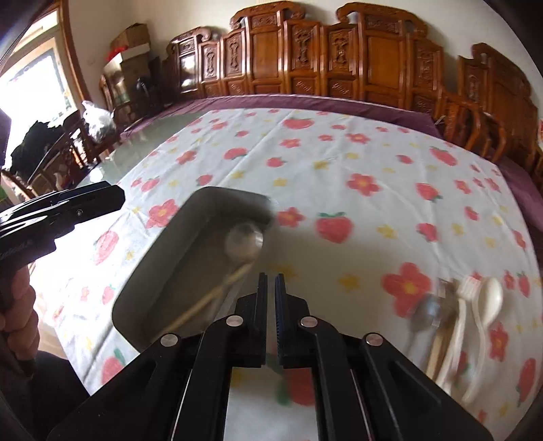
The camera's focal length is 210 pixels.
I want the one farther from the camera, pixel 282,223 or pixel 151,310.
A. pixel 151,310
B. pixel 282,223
B.
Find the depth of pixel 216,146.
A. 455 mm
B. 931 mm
A.
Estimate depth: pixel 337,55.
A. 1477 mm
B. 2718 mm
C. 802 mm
C.
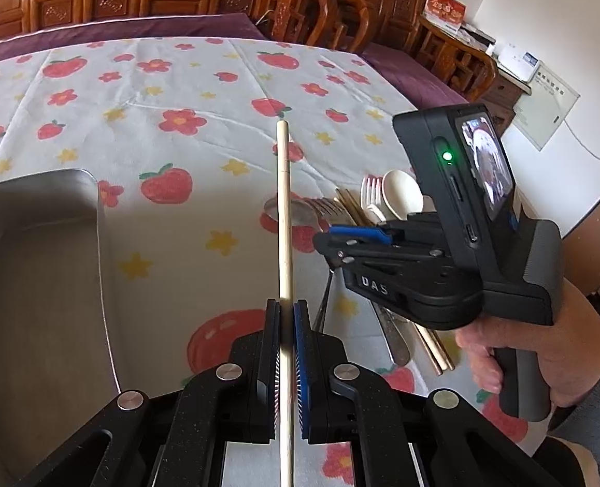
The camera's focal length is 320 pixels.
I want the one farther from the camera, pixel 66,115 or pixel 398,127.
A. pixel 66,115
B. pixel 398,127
A.
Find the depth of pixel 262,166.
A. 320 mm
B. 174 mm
A.
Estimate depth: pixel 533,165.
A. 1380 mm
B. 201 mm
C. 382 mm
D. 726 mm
A.
